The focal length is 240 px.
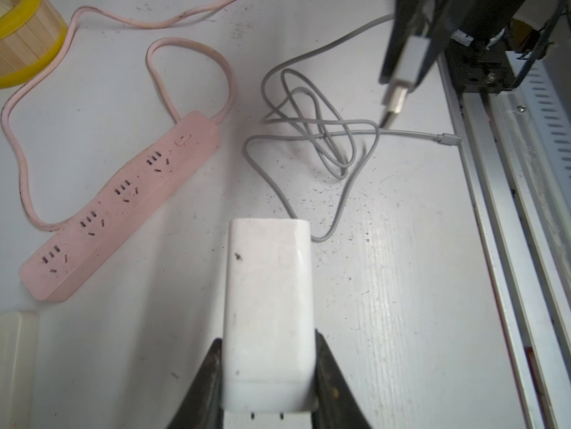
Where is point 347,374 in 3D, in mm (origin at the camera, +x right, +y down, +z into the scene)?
(51, 128, 214)

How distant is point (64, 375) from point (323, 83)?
1.350 feet

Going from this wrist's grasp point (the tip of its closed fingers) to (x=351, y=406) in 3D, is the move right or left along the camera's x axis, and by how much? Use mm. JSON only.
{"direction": "right", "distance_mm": 26}

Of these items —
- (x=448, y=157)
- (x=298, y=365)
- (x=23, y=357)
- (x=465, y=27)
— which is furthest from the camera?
(x=465, y=27)

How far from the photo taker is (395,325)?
23.1 centimetres

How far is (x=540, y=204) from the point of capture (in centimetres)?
28.0

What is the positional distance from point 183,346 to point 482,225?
12.49 inches

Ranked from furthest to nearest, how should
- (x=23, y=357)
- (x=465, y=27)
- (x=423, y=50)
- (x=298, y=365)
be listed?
(x=465, y=27) > (x=23, y=357) > (x=423, y=50) > (x=298, y=365)

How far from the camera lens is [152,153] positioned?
0.246 metres

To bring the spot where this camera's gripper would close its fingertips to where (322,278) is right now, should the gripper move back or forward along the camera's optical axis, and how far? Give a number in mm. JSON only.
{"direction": "forward", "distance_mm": 145}

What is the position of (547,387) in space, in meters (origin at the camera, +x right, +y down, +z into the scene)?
(0.212, 0.132, 0.223)

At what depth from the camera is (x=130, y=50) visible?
1.116ft

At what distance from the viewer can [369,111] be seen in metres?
0.317

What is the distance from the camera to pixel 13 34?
0.893ft

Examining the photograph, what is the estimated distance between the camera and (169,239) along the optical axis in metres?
0.244

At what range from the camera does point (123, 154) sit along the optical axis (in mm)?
276

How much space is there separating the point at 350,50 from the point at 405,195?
0.220 m

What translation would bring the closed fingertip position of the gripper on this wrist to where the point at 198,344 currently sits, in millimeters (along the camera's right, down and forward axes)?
(-70, 62, 117)

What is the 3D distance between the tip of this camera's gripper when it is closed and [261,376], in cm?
2.3

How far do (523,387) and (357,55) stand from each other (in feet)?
1.252

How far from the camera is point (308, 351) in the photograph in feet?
0.255

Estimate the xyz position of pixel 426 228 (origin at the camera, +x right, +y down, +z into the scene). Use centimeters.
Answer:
(14.3, 1.3, 26.6)

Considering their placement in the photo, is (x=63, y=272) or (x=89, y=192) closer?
(x=63, y=272)

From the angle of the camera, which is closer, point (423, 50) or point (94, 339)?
point (423, 50)

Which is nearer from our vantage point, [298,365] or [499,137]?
[298,365]

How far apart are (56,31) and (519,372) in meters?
0.663

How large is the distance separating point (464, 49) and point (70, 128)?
538mm
